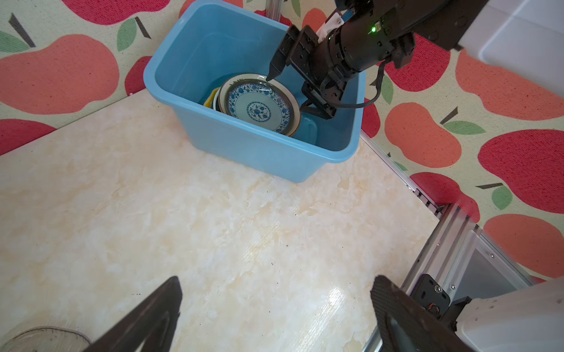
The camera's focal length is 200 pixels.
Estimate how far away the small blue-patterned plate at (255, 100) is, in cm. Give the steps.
Physical size ≈ 17.7 cm
Edges: (222, 86), (300, 115)
Apparent size = √((300 − 222)² + (115 − 86)²) = 83 px
Depth = focal length × physical size ÷ apparent size = 200 × 17.7 ÷ 83 = 42.7 cm
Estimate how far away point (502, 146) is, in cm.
38.9
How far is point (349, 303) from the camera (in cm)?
39.6
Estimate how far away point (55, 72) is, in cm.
36.4
